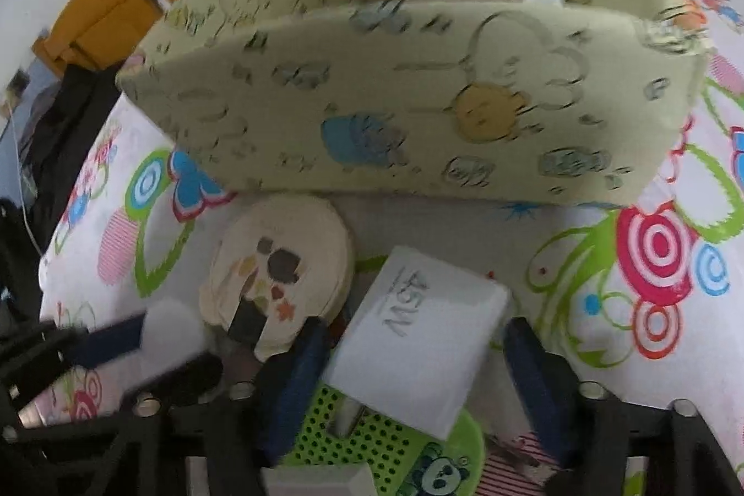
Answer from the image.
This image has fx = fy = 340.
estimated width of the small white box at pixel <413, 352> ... 4.4 centimetres
